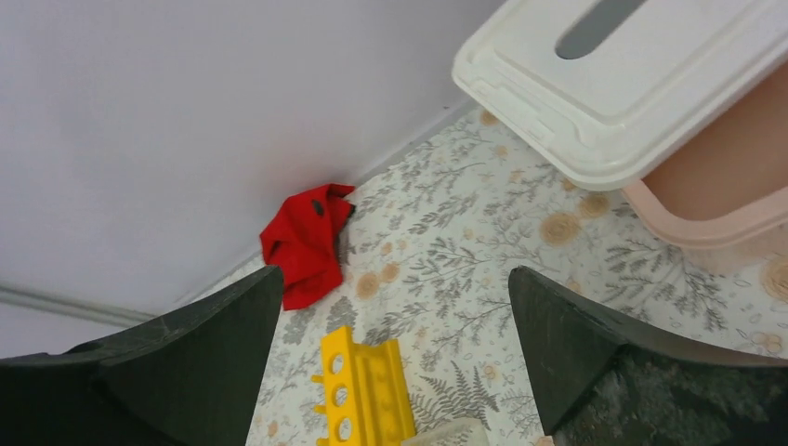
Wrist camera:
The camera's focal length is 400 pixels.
1. Seen from the camera, to align the gripper with the white lid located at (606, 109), should I move the gripper right or left? Format: JSON
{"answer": "right"}
2. Turn this picture through a full turn: is the white lid then on the right or left of it? Format: JSON
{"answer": "right"}
